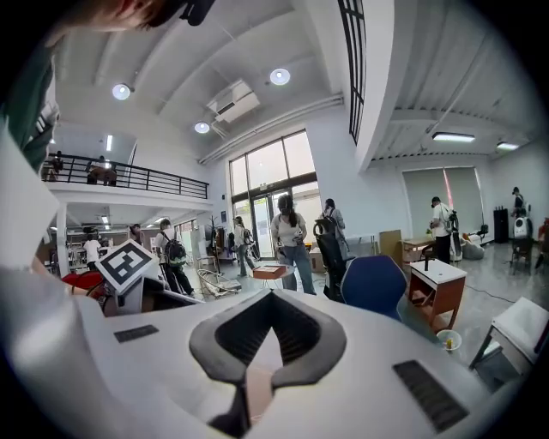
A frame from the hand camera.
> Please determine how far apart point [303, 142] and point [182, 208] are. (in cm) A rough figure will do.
~491 centimeters
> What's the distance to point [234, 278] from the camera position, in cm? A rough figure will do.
~303 centimeters
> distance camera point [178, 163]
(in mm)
~4094 millimeters
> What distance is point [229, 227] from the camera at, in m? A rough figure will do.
~4.78 meters
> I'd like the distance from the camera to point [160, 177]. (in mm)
~3528 millimeters
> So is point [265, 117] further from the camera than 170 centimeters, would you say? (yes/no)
Yes
